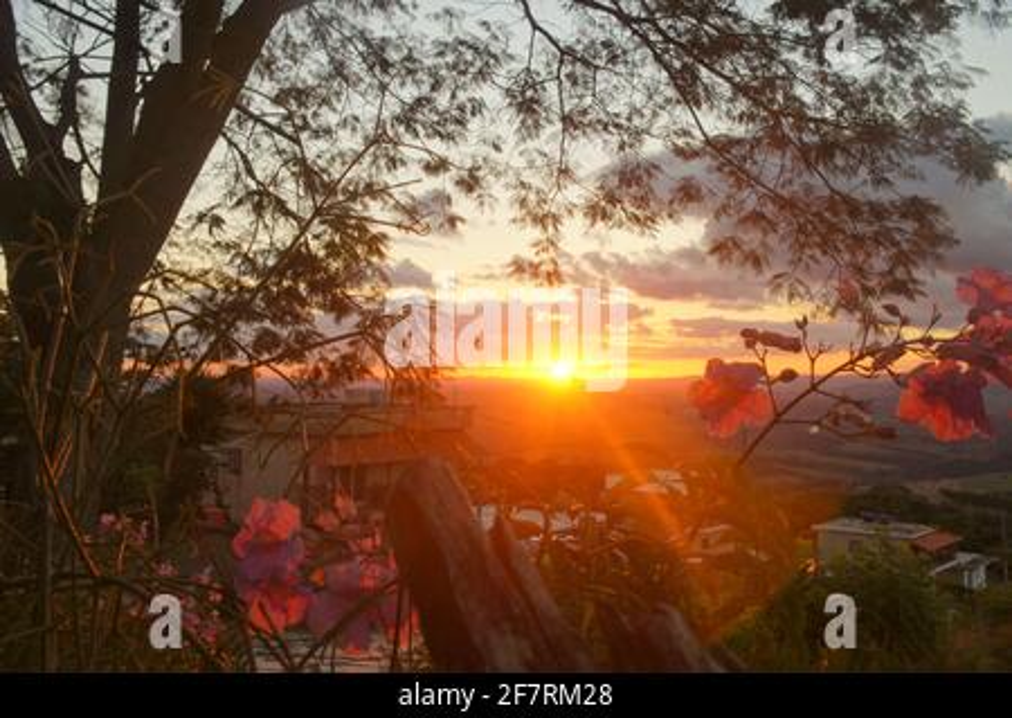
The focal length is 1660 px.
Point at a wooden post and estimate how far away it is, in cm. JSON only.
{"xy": [507, 593], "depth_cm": 207.3}
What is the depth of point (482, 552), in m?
2.091
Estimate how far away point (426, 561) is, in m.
2.099
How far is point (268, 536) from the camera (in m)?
2.591
